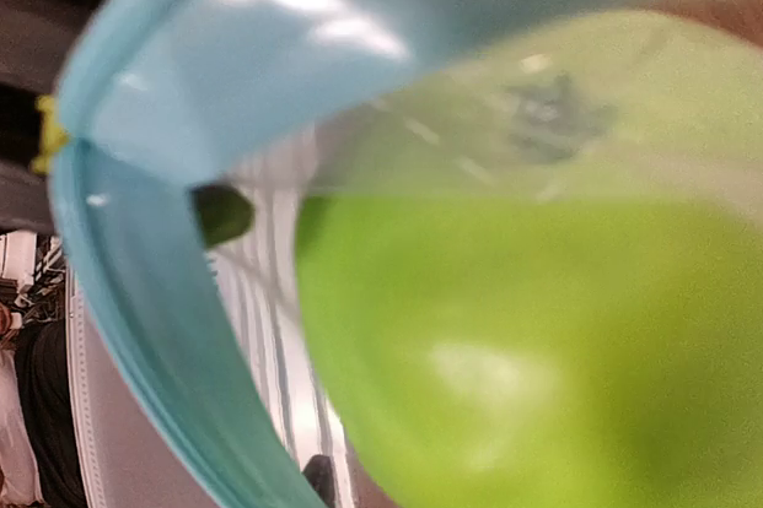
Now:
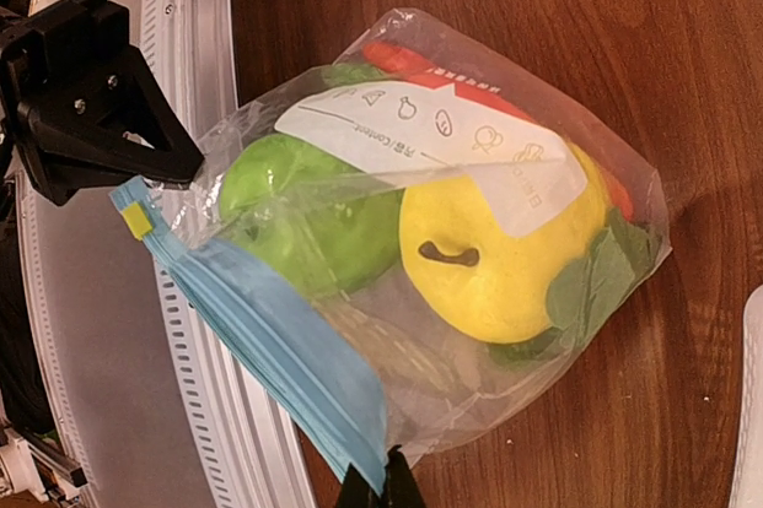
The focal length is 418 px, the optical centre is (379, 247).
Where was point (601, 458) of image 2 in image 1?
out of view
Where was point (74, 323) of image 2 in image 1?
[119, 452]
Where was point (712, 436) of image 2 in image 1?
out of view
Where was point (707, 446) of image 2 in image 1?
out of view
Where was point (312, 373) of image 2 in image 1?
moved
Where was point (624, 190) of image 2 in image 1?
out of view
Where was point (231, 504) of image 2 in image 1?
out of view
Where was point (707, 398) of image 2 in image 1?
out of view
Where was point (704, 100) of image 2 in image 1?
out of view
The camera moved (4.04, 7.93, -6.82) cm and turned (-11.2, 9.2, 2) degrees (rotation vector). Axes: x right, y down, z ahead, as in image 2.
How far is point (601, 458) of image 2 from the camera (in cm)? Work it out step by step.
In image 1: out of view, so can't triangulate
Depth ≈ 19.9 cm
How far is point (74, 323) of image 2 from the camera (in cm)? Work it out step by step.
In image 1: (119, 452)
Lens distortion: too large to triangulate
Depth ≈ 43.6 cm
